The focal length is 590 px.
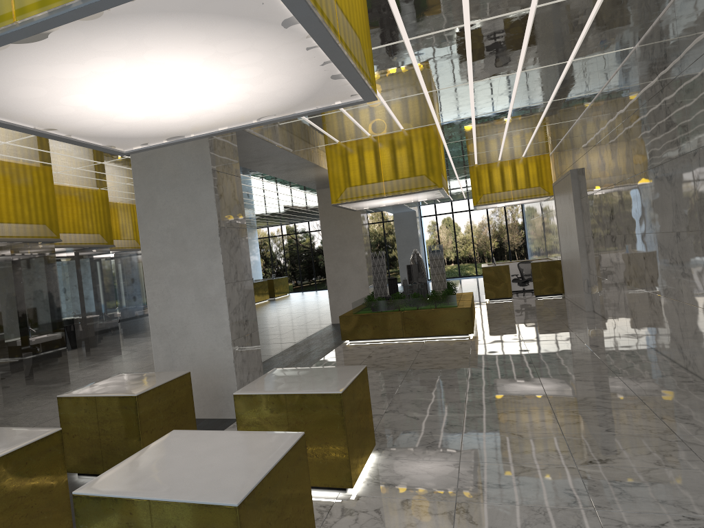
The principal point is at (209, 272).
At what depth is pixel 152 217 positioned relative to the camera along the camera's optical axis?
1076 cm

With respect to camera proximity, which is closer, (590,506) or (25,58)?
(25,58)

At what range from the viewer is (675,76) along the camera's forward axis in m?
9.13

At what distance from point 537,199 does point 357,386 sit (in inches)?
907

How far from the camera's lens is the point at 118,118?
559 centimetres

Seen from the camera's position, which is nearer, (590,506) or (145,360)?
(590,506)

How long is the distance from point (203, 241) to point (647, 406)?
7104mm

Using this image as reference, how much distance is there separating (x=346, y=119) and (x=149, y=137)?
9034 millimetres

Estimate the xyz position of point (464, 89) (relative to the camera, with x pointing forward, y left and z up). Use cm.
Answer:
(1267, -552, 396)

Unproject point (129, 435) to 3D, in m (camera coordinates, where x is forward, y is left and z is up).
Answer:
(7.53, 1.03, -2.09)

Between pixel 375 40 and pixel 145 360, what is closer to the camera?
pixel 375 40

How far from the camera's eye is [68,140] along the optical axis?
612 centimetres

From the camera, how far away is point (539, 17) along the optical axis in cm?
895

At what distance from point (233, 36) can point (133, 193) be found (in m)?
18.8

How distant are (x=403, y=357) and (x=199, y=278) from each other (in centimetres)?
660

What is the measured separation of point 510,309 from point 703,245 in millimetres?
13567

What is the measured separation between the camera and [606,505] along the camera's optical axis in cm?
553

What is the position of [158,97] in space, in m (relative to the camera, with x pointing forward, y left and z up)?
(5.07, 0.43, 1.52)

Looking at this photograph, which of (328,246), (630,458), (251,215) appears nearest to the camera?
(630,458)

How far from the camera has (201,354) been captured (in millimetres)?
10476

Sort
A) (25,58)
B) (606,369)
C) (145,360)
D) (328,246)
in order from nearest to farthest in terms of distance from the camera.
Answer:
1. (25,58)
2. (606,369)
3. (145,360)
4. (328,246)

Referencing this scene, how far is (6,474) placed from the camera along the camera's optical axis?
5.39 metres

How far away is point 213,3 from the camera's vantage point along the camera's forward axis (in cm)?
340
